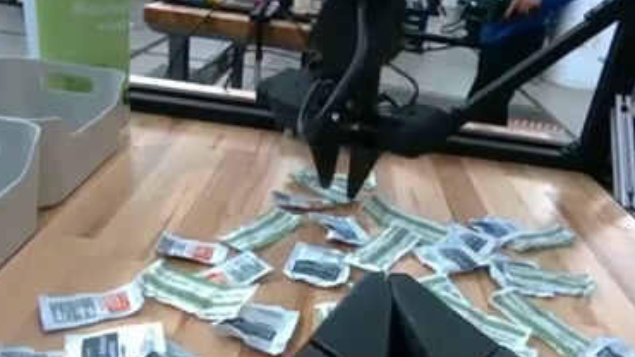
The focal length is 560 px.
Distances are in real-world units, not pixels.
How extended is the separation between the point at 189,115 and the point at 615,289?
1.802ft

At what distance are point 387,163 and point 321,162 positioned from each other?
6.51 inches

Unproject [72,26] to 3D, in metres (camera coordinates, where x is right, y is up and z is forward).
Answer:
(-0.262, 0.162, 0.616)

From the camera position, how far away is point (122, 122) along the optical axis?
2.017ft

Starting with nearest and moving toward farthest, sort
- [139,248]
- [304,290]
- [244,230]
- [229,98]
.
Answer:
1. [304,290]
2. [139,248]
3. [244,230]
4. [229,98]

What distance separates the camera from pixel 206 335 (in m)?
0.353

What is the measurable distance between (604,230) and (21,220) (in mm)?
553

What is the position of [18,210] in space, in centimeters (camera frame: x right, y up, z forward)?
(-21.4, -2.3, 40.4)

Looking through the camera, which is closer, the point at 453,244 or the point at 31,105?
the point at 453,244

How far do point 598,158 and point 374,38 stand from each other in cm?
47.5

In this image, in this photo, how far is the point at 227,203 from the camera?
53.3 cm

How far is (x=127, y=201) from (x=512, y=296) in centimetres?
34.5

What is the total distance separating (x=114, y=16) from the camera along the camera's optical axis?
0.639 m

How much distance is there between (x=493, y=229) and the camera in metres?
0.543

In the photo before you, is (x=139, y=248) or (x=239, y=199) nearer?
(x=139, y=248)

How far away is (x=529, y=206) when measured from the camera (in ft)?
2.022

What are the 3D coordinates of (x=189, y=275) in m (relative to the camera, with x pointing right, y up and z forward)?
(-0.094, -0.072, 0.409)

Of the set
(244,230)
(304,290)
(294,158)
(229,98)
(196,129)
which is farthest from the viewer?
(229,98)

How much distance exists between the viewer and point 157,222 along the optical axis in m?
0.485

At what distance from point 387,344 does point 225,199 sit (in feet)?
1.562

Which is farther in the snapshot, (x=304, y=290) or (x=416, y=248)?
(x=416, y=248)

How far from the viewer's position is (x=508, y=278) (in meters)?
0.457

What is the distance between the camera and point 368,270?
1.473ft
